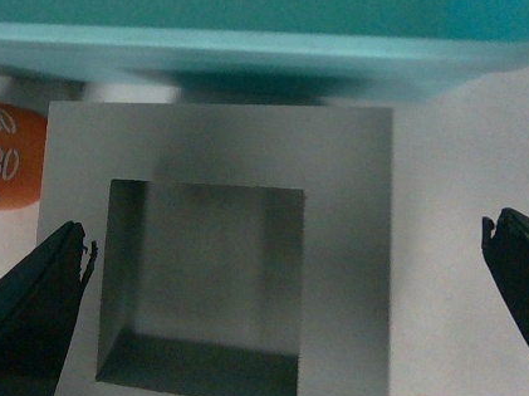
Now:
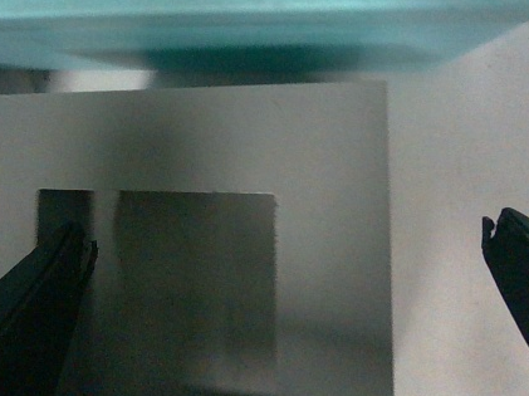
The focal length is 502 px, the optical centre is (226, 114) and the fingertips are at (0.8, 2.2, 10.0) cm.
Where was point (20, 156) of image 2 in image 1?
[96, 152]
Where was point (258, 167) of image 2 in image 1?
[292, 169]
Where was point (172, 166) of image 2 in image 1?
[224, 165]
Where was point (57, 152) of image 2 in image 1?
[127, 150]
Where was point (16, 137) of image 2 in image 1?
[92, 136]
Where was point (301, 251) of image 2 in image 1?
[323, 234]
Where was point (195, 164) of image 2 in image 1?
[242, 164]
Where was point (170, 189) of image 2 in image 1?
[222, 182]
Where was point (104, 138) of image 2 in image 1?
[167, 141]
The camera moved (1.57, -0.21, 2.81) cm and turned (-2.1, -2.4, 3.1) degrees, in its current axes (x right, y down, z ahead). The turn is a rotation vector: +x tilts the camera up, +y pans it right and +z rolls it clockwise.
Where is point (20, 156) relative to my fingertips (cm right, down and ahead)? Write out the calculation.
In image 1: (96, 152)
Lens distortion: small
Without the rotation = (96, 152) rotated by (2.1, 2.4, -3.1) degrees = (120, 140)
Shift in x = 120 - 20 = 100 px
Pixels from centre = 120 - 226 = -106 px
Depth = (focal length * move right - pixels from centre * move ahead) / shift = (502 * 1.57 - (-106) * 2.81) / 100 = (788.14 - (-297.86)) / 100 = 1086 / 100 = 10.9 cm
Right of the camera = (x - centre x) * depth / focal length = (20 - 226) * 10.9 / 502 = -4.5 cm
Down from the camera = (y - centre y) * depth / focal length = (156 - 114) * 10.9 / 502 = 0.9 cm
Offset = (right, down, depth) - fingertips = (-4.5, 0.9, 10.9) - (0.8, 2.2, 10.0) = (-5.3, -1.3, 0.9) cm
Between the fingers? no
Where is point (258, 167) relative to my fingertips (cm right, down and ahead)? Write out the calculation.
In image 1: (292, 169)
Lens distortion: small
Without the rotation = (292, 169) rotated by (2.1, 2.4, -3.1) degrees = (316, 147)
Shift in x = 316 - 258 = 58 px
Pixels from centre = 316 - 226 = 90 px
Depth = (focal length * move right - pixels from centre * move ahead) / shift = (502 * 1.57 - 90 * 2.81) / 58 = (788.14 - 252.9) / 58 = 535.24 / 58 = 9.2 cm
Right of the camera = (x - centre x) * depth / focal length = (258 - 226) * 9.2 / 502 = 0.6 cm
Down from the camera = (y - centre y) * depth / focal length = (167 - 114) * 9.2 / 502 = 1.0 cm
Offset = (right, down, depth) - fingertips = (0.6, 1.0, 9.2) - (0.8, 2.2, 10.0) = (-0.2, -1.2, -0.8) cm
Between the fingers? maybe
